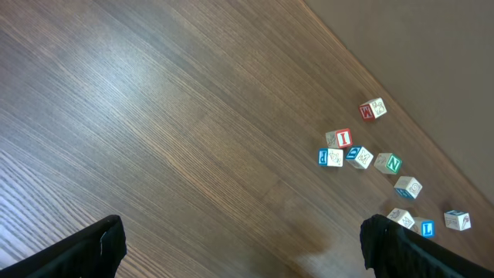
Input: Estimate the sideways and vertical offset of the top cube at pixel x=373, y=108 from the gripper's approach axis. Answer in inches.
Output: right: 9.1; down: 3.1
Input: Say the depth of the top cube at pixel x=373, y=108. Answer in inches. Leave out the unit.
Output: 18.1
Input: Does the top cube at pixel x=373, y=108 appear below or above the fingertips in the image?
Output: above
